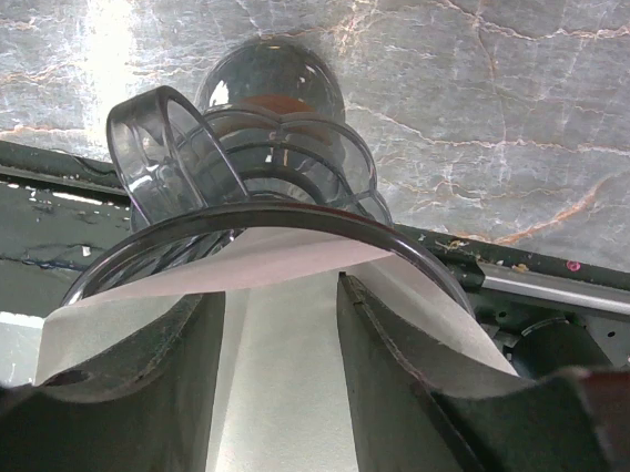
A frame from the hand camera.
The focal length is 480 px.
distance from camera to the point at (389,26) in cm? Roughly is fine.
Approximately 27 cm.

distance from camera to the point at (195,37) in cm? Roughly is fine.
Approximately 26 cm.

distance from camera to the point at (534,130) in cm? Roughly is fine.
Approximately 31 cm.

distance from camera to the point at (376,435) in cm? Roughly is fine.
Approximately 9 cm.

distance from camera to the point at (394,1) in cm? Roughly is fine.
Approximately 26 cm.

